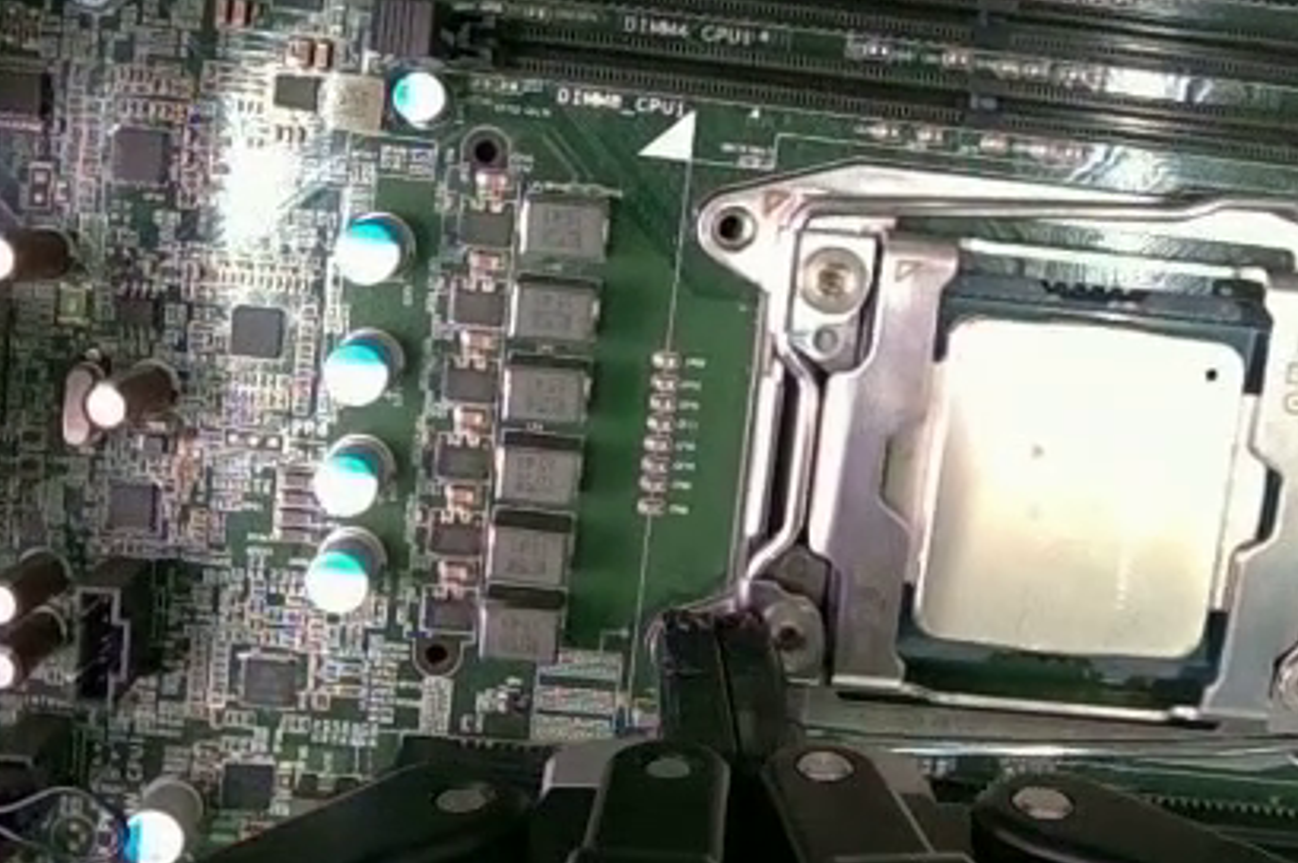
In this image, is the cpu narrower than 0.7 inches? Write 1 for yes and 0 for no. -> 0
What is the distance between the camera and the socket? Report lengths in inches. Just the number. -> 6.3
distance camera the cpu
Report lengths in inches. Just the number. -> 6.3
